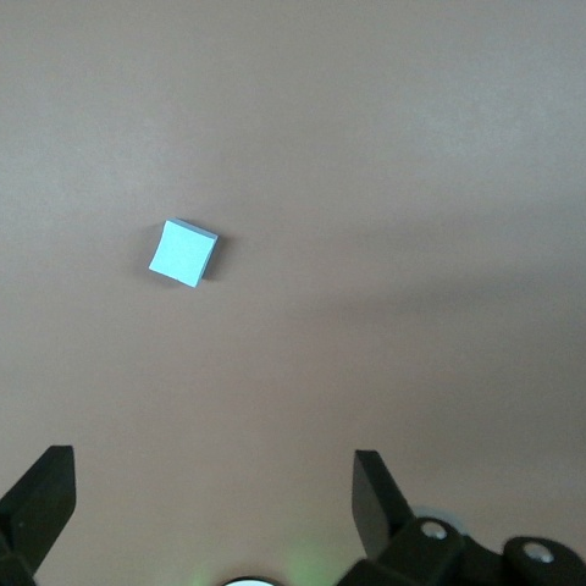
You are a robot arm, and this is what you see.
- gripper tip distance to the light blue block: 0.398 m.
